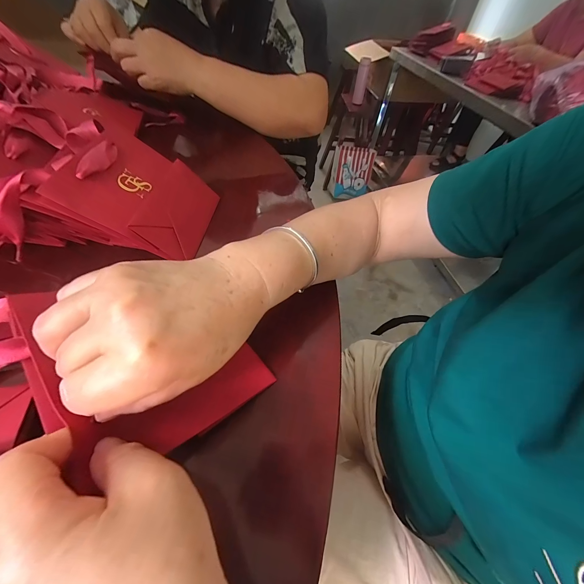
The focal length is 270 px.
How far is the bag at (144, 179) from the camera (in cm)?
29.8
